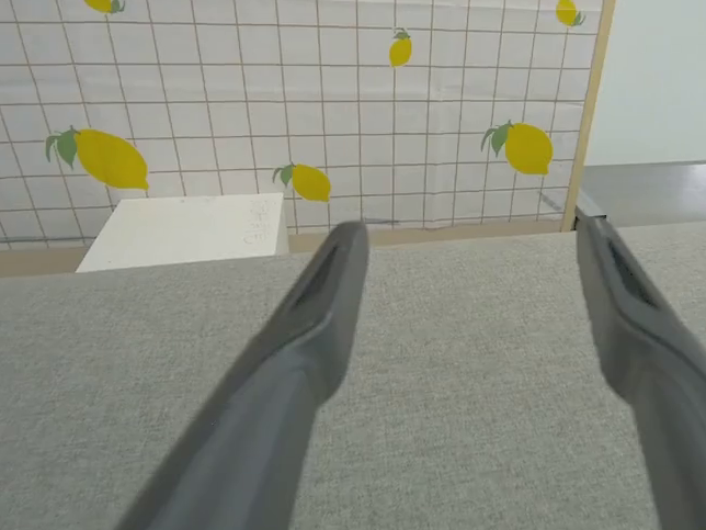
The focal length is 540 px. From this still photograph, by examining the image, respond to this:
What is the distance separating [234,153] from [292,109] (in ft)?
0.348

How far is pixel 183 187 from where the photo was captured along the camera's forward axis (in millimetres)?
822

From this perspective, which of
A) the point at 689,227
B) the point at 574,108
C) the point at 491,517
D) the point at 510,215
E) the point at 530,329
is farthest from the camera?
the point at 510,215

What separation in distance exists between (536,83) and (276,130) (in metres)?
0.385

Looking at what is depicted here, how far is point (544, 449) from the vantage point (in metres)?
0.197

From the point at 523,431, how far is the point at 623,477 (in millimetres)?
38

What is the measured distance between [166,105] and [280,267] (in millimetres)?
528

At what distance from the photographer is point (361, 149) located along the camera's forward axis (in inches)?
31.51

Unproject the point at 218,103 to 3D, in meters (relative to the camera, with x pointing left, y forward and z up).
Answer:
(0.181, 0.750, 0.220)

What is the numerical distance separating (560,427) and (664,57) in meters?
0.991

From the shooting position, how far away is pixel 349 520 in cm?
18.3

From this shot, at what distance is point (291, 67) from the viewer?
72.4 centimetres

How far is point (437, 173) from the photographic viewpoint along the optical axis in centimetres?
83.0

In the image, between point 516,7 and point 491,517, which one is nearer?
point 491,517

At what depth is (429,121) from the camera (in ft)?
2.549

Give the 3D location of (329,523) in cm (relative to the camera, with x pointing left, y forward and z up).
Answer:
(0.7, 18.3, -8.1)

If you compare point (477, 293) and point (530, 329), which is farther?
point (477, 293)

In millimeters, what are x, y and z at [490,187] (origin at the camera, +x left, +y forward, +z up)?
(-220, 849, 126)

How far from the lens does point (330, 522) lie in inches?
7.22

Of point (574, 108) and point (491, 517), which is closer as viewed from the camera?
point (491, 517)

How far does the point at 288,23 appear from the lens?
0.691 metres

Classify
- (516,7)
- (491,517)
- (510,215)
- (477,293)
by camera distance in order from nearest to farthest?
(491,517) → (477,293) → (516,7) → (510,215)

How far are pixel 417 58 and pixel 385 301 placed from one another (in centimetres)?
54.3
